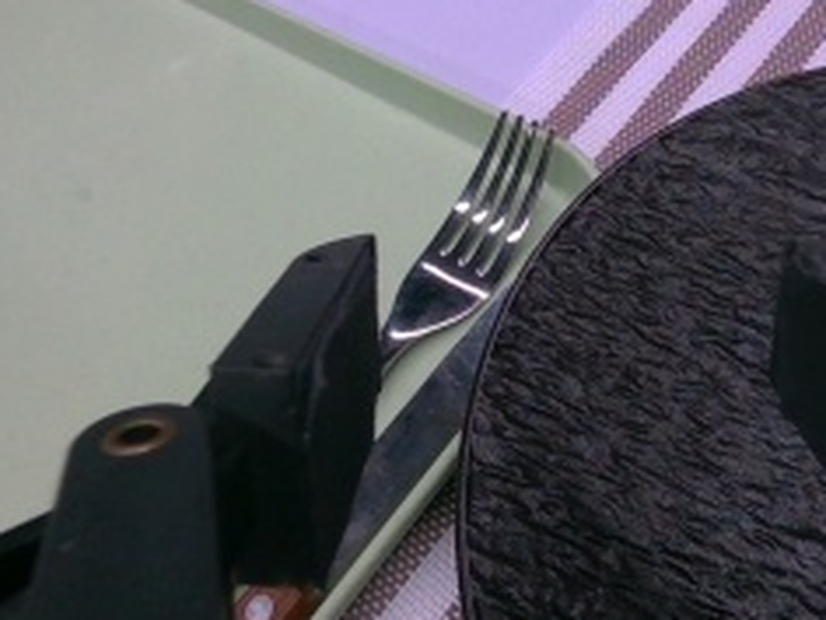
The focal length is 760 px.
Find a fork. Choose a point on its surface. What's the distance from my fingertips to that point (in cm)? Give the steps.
Where the fingertips would meet: at (573, 288), depth ~ 11.2 cm
Fork: at (474, 236), depth ~ 20.8 cm
Ahead = object depth - fingertip depth = 20.8 - 11.2 = 9.6 cm
Right of the fingertips ~ -2.0 cm
Down from the fingertips ~ -0.9 cm
Total distance = sqrt(ahead**2 + right**2 + down**2) = sqrt(9.6**2 + (-2.0)**2 + (-0.9)**2) = 9.8 cm
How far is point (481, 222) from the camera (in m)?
0.210
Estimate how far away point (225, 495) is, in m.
0.065
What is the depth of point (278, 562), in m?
0.072
